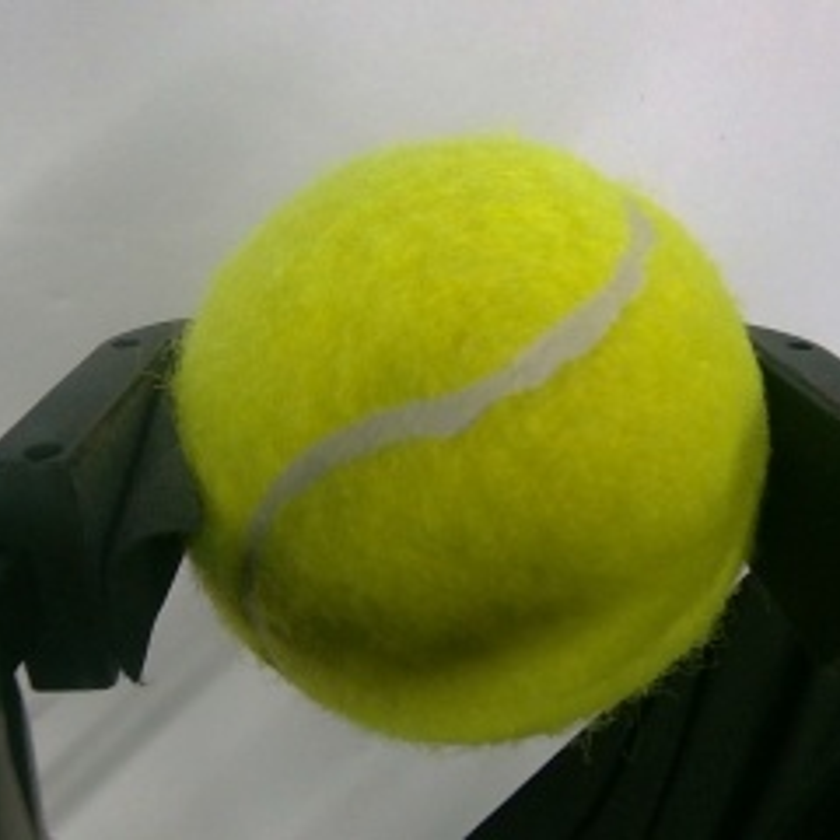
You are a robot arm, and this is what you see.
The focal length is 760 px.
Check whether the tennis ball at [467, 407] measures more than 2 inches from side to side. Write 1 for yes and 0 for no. 1
